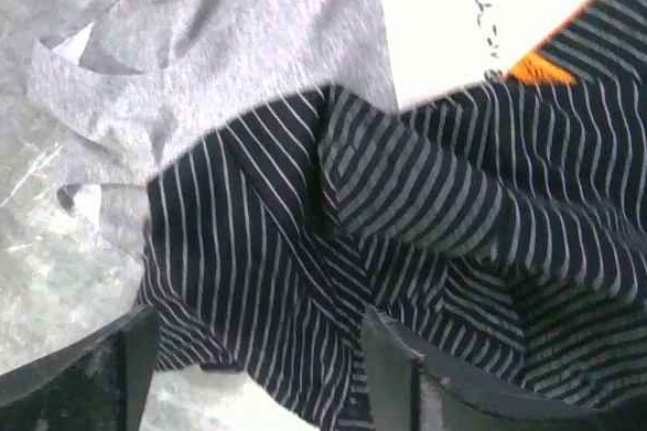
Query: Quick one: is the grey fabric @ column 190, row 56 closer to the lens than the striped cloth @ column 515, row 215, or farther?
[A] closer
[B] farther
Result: B
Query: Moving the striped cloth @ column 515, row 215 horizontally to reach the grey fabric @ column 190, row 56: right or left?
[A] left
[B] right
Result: A
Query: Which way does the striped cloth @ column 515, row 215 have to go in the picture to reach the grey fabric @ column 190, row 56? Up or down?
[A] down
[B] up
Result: B
